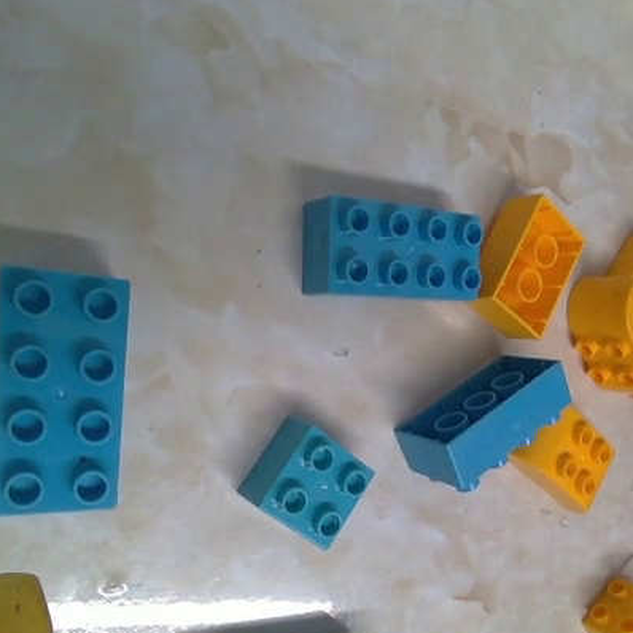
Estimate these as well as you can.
After applying np.flipud to the image, which would appear lower, the blue lego @ (64, 322) or the small blue brick @ (304, 481)? Return JSON.
=> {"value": "the blue lego"}
If the blue lego @ (64, 322) rolls and bumps the small blue brick @ (304, 481), does the small blue brick @ (304, 481) get pushed left or right as the camera sees it? Return JSON.
=> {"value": "right"}
Would cropping away the left half of this picture keep the blue lego @ (64, 322) in view? Return JSON.
=> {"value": "no"}
Trimming the image upward from its lower edge, which of the small blue brick @ (304, 481) or the blue lego @ (64, 322) is the first to be trimmed off? Return JSON.
=> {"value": "the small blue brick"}
